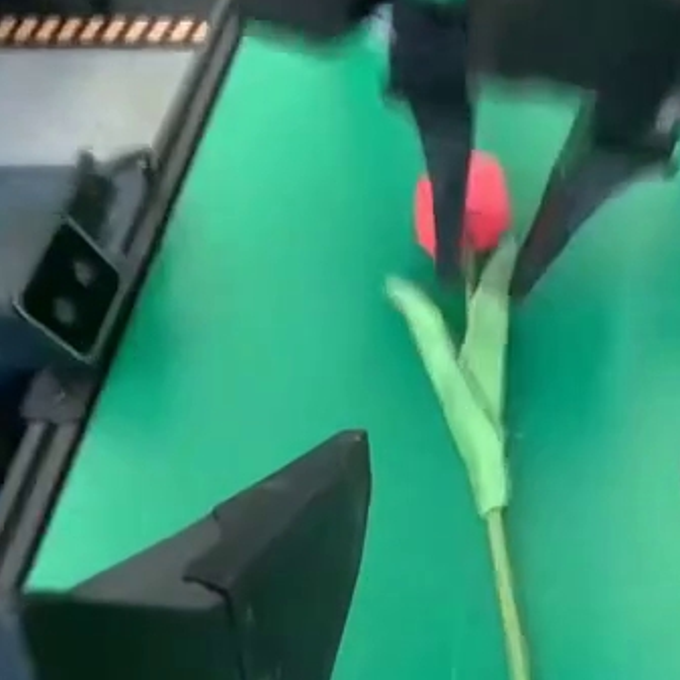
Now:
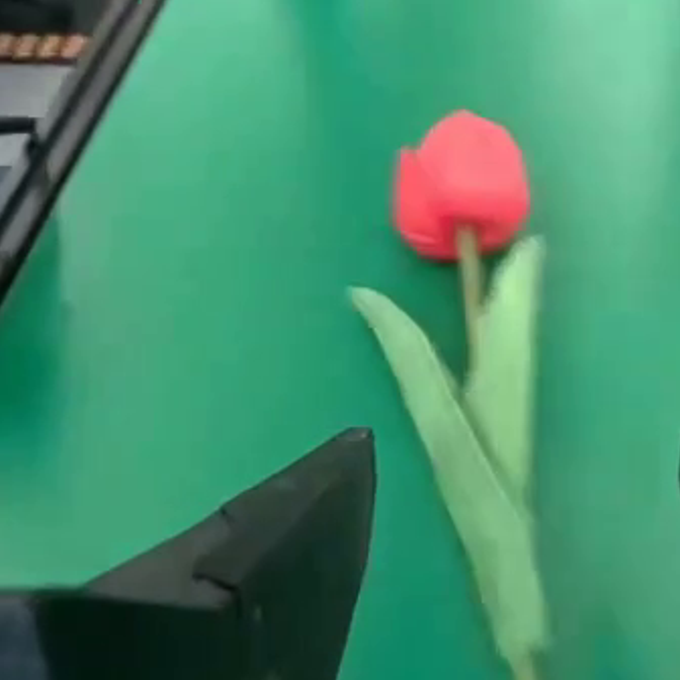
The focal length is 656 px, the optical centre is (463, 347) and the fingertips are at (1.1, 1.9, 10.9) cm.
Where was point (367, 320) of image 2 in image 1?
[395, 305]
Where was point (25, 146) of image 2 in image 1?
[144, 171]
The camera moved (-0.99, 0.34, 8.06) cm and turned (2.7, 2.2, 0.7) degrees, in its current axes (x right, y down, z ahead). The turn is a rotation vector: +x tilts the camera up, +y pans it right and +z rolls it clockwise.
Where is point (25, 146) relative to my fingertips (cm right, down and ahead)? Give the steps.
In image 1: (144, 171)
Lens distortion: small
Corrected for the turn = (144, 171) rotated by (-2.7, -2.2, -0.7) degrees = (114, 205)
Disparity in x = 114 - 25 = 89 px
Pixels from centre = 114 - 463 = -349 px
Depth = (focal length * move right - pixels from centre * move ahead) / disparity = (656 * (-0.99) - (-349) * 8.06) / 89 = (-649.44 - (-2812.94)) / 89 = 2163.5 / 89 = 24.3 cm
Right of the camera: about -16.4 cm
Down from the camera: about -7.5 cm
From the fingertips = (right, down, depth) - fingertips = (-16.4, -7.5, 24.3) - (1.1, 1.9, 10.9) = (-17.5, -9.4, 13.4) cm
Between the fingers? no
